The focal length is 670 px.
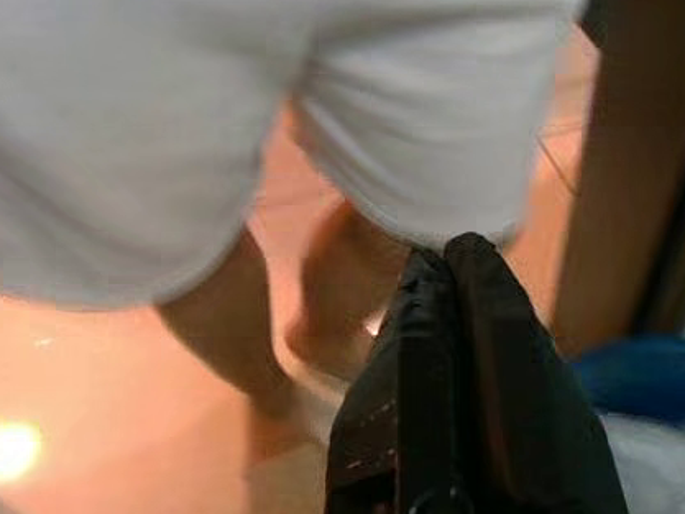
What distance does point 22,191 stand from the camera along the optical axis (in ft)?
1.111

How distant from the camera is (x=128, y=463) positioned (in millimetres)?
901

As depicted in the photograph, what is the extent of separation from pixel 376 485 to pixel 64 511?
3.055 feet

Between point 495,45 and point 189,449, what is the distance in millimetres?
722

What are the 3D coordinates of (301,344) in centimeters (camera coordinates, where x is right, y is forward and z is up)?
(-4.8, 81.7, -10.2)

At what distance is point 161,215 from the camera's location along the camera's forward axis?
36.7 cm

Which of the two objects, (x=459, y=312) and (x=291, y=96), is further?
(x=291, y=96)

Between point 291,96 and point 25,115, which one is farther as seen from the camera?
point 291,96

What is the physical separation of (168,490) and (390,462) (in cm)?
88.4

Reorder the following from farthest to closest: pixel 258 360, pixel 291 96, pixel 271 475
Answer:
pixel 271 475 → pixel 258 360 → pixel 291 96

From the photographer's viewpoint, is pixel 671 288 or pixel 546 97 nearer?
pixel 546 97

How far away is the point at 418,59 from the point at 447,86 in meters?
0.026

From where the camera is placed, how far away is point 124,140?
0.314 meters

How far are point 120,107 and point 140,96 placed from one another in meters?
0.010

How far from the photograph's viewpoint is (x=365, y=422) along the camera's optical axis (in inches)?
3.00

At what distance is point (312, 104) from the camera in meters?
0.385

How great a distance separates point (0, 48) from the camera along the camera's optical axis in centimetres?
26.0

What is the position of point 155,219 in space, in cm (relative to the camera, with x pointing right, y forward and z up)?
(-10.1, 36.8, 2.1)

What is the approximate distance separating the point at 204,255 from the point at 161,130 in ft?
0.381

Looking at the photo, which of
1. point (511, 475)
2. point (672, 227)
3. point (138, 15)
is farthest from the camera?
point (672, 227)

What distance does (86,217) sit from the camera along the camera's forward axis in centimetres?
35.3

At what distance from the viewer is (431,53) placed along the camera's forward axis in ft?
1.093

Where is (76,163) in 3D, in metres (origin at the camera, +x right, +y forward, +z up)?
(-0.125, 0.318, 0.044)
